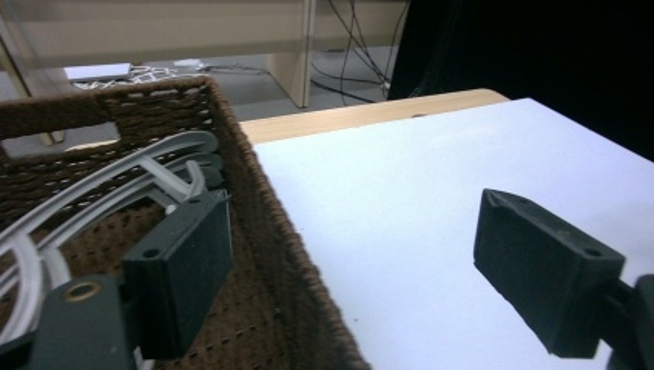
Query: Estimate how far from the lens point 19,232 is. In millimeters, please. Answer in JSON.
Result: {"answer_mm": 209}
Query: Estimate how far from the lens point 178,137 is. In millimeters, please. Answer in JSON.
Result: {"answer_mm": 301}
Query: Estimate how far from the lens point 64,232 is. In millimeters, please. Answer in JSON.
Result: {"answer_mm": 245}
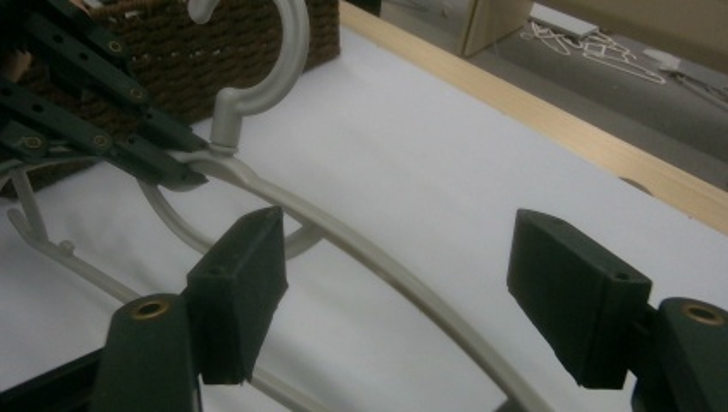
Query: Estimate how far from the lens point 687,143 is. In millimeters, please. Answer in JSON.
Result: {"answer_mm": 1397}
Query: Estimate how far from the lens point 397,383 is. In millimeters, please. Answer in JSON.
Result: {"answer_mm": 234}
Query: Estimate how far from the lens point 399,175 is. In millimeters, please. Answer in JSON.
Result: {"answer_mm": 348}
